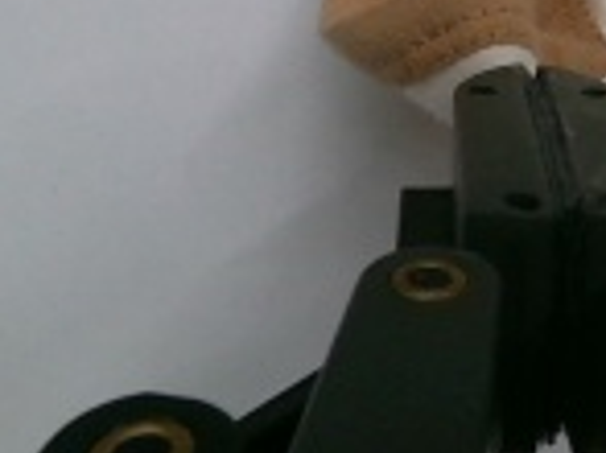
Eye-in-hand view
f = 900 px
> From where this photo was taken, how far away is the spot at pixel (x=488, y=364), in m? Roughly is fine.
Roughly 0.06 metres.
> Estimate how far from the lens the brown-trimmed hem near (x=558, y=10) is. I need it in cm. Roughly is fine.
Close to 14 centimetres.
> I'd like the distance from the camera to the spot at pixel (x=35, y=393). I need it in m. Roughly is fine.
Roughly 0.13 metres.
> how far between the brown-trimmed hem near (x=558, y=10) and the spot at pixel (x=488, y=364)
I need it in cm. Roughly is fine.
Around 9 centimetres.
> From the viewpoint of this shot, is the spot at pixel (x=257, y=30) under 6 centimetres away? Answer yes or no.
No
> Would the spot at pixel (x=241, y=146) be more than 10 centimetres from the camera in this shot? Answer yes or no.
Yes
